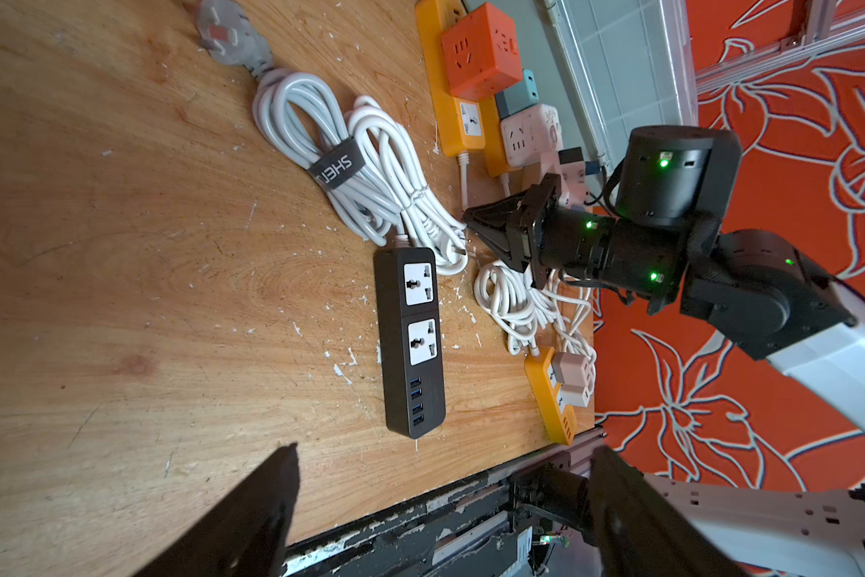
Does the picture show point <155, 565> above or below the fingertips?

Below.

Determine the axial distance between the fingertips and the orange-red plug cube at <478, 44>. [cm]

31.9 cm.

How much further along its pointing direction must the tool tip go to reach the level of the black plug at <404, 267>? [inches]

7.7 in.

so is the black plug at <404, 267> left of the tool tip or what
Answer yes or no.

Yes.

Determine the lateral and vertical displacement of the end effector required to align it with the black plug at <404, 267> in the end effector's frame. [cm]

Left by 3.1 cm, down by 3.4 cm.

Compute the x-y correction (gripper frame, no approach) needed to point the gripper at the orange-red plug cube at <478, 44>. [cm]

Right by 3.8 cm, up by 13.3 cm.

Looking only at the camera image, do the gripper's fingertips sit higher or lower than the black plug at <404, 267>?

Lower.

